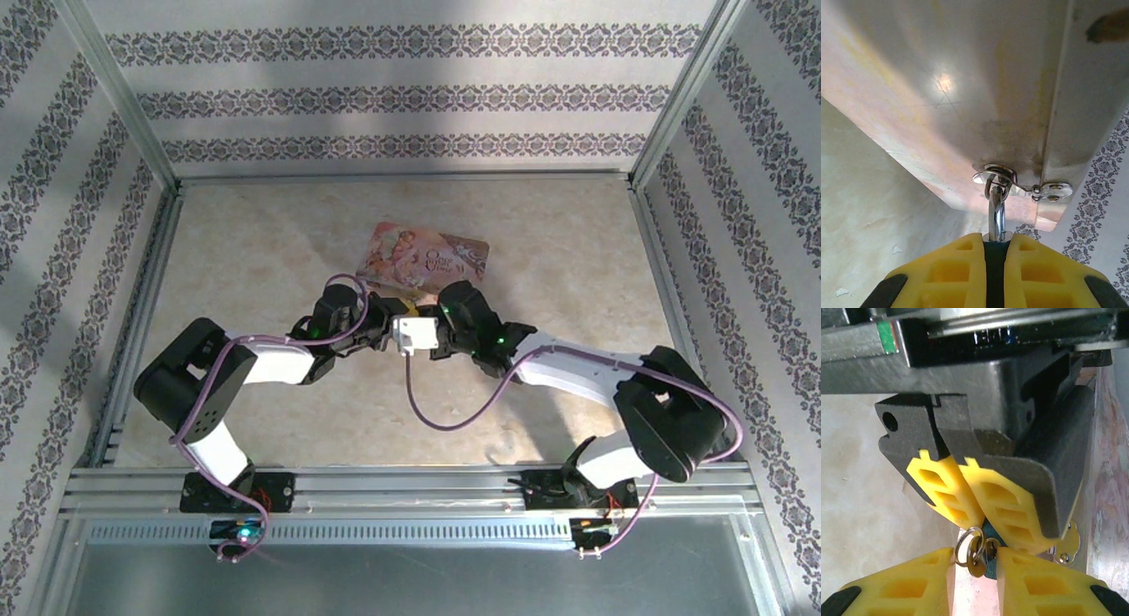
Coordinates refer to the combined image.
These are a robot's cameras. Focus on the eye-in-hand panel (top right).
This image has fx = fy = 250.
Query: Based on the hand-eye camera, up or down to aim at the hasp @ (x=1000, y=174)?
Result: Up
Query: Tell me how far into the scene the hasp @ (x=1000, y=174) sits, measured from the camera. I need it in centimetres. Round it. Don't use digits.
Result: Nine centimetres
